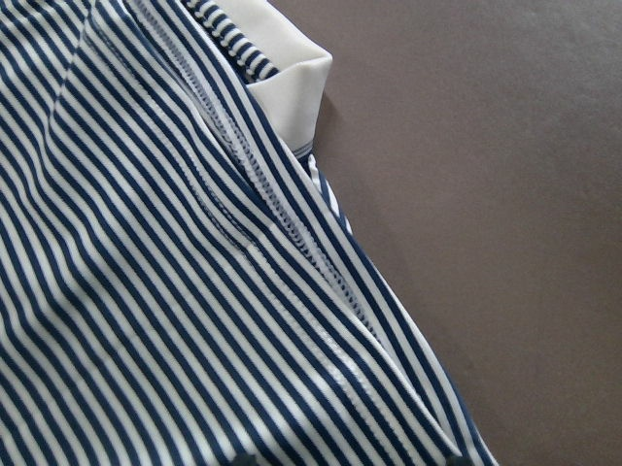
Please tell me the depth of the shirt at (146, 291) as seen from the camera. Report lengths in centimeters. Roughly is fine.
18
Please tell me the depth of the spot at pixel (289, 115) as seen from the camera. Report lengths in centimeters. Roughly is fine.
18
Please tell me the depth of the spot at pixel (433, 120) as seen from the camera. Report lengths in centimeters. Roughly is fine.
20
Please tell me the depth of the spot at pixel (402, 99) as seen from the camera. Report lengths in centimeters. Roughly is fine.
21
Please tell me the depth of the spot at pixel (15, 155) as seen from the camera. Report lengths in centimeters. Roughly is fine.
19
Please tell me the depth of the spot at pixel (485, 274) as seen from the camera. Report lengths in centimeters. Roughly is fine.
18
